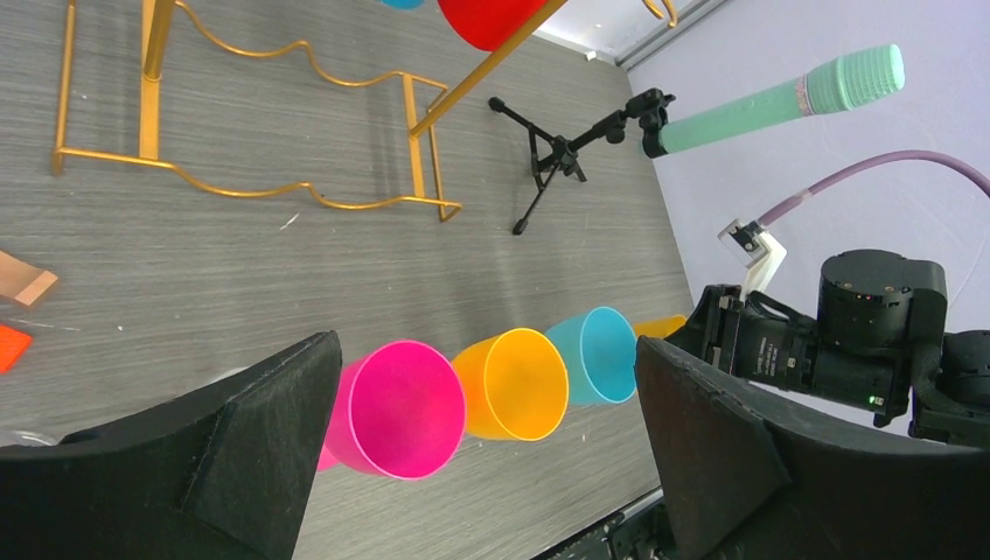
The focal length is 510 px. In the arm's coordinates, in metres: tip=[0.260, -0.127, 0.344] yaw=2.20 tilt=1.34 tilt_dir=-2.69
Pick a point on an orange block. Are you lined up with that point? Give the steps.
Orange block: at (15, 341)
Spot straight below the gripper: (232, 438)
Offset right in the image ≈ -0.142 m
Offset up in the image ≈ 0.050 m
Image right, in the arm's axes = (cos(yaw), sin(yaw)) = (cos(2.20), sin(2.20)) = (-0.589, 0.808)
Image up, in the arm's axes = (-sin(yaw), cos(yaw)) = (-0.808, -0.589)
Move = offset right × image right + offset up × image up = -0.142 × (-0.589, 0.808) + 0.050 × (-0.808, -0.589) = (0.043, -0.144) m
Target = tip + move = (0.260, -0.127) + (0.043, -0.144) = (0.303, -0.271) m
Distance to move = √(0.043² + (-0.144)²) = 0.150 m
Lined up (within 0.02 m)? 0.150 ≥ 0.02, so no
